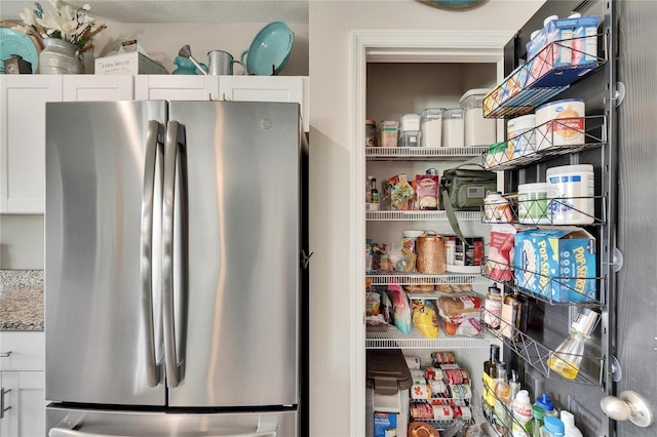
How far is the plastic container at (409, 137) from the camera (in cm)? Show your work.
Edges: (399, 138), (420, 138)
Real size ≈ 10.1 cm
Apparent size = 420 - 399 = 21 px
Focal length ≈ 290 px
Depth = focal length × real size / apparent size = 290 × 10.1 / 21 = 139.5 cm
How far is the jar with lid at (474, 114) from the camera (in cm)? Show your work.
Edges: (474, 88), (481, 146)
Real size ≈ 26.4 cm
Apparent size = √((481 - 474)² + (146 - 88)²) = 58 px
Depth = focal length × real size / apparent size = 290 × 26.4 / 58 = 132.0 cm
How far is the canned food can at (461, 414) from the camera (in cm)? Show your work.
Edges: (452, 413), (471, 413)
Real size ≈ 9.7 cm
Apparent size = 471 - 452 = 19 px
Depth = focal length × real size / apparent size = 290 × 9.7 / 19 = 148.1 cm
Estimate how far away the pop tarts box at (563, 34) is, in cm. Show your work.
Edges: (526, 45), (597, 45)
Real size ≈ 18.0 cm
Apparent size = 597 - 526 = 71 px
Depth = focal length × real size / apparent size = 290 × 18.0 / 71 = 73.5 cm
